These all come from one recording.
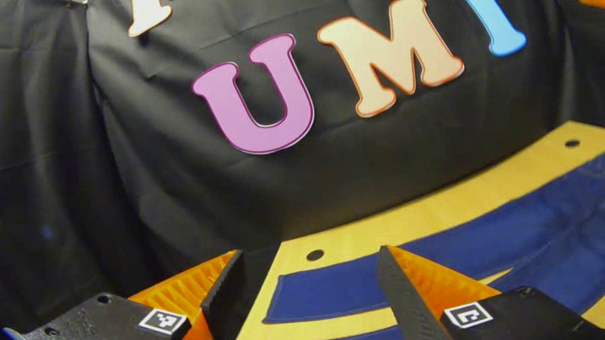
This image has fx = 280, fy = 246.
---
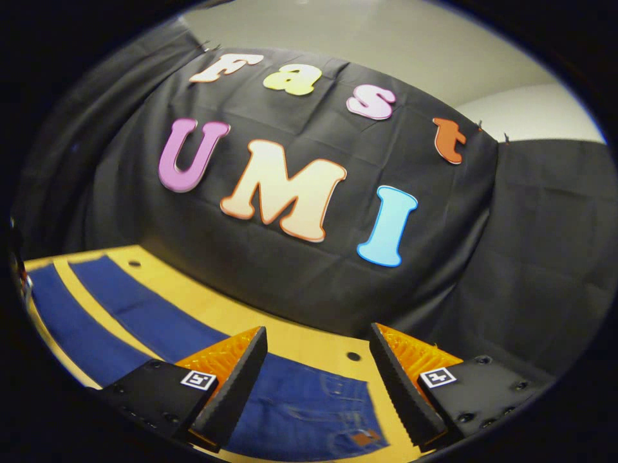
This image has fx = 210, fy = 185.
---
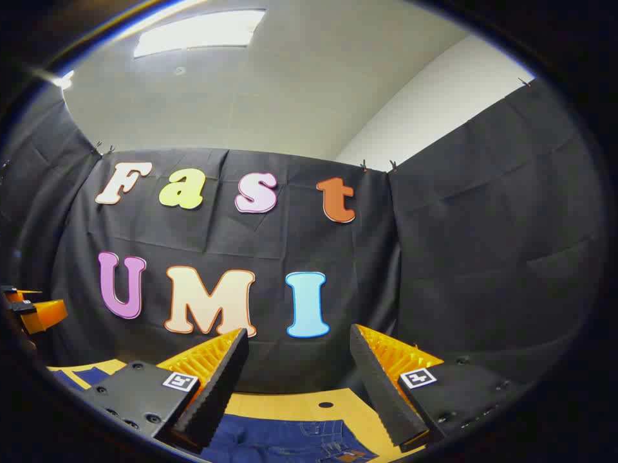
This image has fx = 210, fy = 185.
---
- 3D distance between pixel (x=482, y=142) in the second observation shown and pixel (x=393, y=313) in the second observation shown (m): 1.046
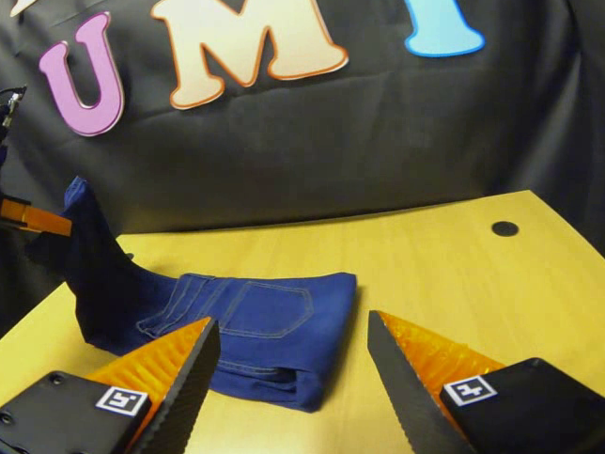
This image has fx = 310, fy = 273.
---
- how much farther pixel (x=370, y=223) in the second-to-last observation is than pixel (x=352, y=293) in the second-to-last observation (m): 0.185
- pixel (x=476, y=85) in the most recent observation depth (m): 0.444
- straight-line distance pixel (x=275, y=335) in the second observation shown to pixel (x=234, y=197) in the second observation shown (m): 0.505
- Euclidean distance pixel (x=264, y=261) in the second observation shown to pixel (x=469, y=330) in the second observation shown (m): 0.838
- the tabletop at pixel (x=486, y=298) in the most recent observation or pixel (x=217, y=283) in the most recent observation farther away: pixel (x=217, y=283) in the most recent observation
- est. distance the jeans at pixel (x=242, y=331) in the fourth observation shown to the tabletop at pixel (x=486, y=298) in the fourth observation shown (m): 0.321
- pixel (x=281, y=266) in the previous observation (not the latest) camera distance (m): 0.798
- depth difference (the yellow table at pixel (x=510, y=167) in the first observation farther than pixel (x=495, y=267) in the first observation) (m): 0.273
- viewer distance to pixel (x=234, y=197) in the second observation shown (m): 0.624
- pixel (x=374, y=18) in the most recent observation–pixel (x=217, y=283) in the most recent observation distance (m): 0.594
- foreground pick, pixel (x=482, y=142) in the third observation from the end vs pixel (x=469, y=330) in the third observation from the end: pixel (x=469, y=330) in the third observation from the end
